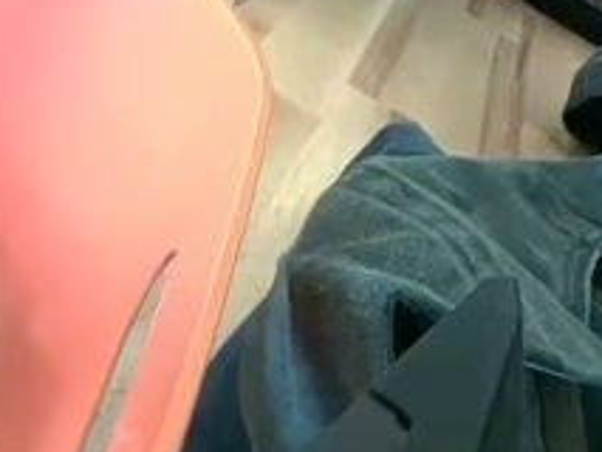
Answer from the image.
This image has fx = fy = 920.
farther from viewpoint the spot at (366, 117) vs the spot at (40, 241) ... the spot at (366, 117)
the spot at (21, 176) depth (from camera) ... 9.2 in
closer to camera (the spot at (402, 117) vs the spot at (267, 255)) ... the spot at (267, 255)
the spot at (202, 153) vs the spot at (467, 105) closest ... the spot at (202, 153)
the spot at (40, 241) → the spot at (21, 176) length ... 0.6 in
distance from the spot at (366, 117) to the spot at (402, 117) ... 1.0 in
